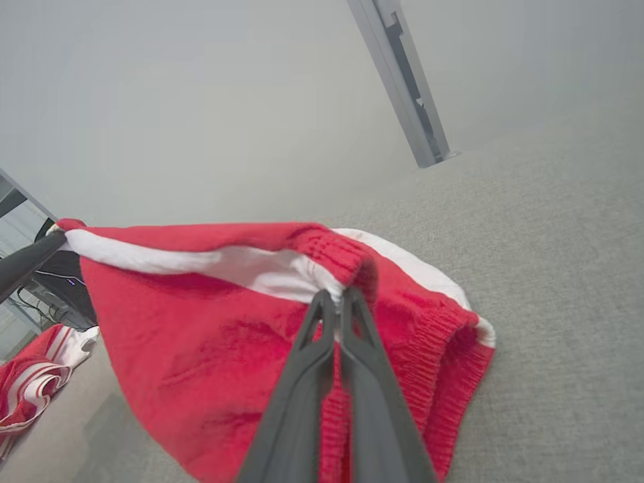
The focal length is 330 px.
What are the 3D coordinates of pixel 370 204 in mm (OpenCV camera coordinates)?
(55, -42, 383)

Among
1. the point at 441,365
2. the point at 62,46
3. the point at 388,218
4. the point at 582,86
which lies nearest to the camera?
the point at 441,365

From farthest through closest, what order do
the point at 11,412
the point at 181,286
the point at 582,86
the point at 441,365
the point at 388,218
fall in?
the point at 582,86 → the point at 11,412 → the point at 388,218 → the point at 181,286 → the point at 441,365

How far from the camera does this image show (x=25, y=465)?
1.115 feet

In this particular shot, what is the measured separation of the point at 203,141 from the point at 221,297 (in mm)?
657

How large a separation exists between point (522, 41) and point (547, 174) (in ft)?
1.349

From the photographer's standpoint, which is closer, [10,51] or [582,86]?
[582,86]

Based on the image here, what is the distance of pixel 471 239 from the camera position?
0.774ft

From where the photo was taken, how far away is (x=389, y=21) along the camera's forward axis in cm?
56.2

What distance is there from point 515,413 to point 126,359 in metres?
0.202

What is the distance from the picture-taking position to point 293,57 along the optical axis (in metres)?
0.613

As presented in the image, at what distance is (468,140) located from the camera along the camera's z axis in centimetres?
64.0

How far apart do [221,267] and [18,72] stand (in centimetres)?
90.2

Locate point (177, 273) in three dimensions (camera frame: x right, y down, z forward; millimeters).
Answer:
(-77, 17, 176)

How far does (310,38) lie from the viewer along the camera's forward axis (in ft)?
1.937

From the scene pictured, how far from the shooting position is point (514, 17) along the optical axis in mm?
515

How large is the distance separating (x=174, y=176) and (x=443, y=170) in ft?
2.178

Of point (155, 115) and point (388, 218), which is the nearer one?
point (388, 218)

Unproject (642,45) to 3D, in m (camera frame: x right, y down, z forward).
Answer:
(0.495, -0.306, 0.492)

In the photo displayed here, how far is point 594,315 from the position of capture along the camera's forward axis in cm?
15.0

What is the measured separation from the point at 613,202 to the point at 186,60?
70.2 centimetres

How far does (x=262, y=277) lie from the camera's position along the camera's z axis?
14.8cm

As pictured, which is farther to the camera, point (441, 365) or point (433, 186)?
point (433, 186)
